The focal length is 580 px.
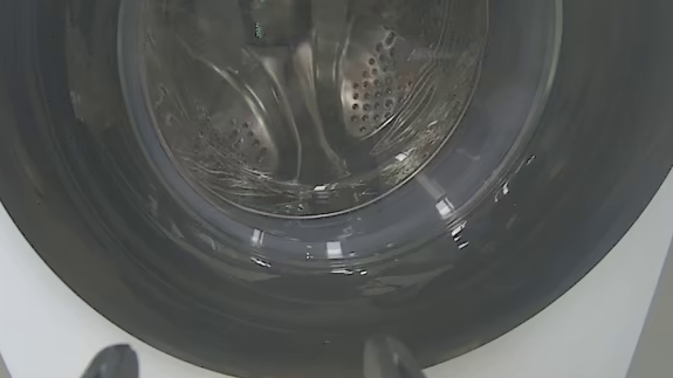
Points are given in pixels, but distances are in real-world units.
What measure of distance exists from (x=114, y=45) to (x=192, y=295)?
0.182 meters

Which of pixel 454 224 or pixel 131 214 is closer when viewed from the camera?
pixel 131 214

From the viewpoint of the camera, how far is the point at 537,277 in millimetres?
462

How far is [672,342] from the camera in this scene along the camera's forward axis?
83.4cm

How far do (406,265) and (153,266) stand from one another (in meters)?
0.197

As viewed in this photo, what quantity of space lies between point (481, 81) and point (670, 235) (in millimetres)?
228

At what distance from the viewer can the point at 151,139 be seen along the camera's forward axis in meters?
0.400

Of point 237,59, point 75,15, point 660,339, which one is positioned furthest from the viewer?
point 660,339

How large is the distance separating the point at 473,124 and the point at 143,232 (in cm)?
26.8

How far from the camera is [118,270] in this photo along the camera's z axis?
0.391 meters

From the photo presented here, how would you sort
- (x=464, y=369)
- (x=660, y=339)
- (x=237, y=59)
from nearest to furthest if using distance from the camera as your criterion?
(x=237, y=59), (x=464, y=369), (x=660, y=339)

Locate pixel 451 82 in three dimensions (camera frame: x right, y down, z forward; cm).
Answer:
(8.6, -8.0, 46.9)

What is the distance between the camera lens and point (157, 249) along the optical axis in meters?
0.403

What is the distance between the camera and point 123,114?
0.381 meters

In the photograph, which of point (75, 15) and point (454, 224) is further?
point (454, 224)

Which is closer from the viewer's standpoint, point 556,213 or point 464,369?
point 556,213

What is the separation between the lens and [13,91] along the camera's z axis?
32.9 centimetres

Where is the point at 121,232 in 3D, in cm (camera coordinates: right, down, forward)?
(-14.9, 3.0, 38.7)

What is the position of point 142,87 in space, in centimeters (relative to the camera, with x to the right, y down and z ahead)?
(-13.1, -6.9, 38.7)

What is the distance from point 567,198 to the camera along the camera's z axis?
444mm

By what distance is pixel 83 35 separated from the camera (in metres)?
0.346

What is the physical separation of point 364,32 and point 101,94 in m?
0.193

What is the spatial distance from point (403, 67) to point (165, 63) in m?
0.179
